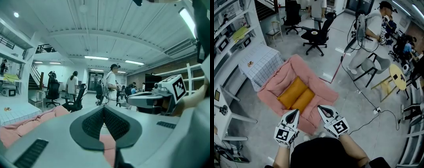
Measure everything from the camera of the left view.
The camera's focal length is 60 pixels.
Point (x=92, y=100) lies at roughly 3.65 meters from the camera.
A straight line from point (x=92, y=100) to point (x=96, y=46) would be 3.04 meters long.
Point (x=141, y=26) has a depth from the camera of 1.14 meters.
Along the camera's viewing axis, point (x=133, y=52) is 2.64 meters out.
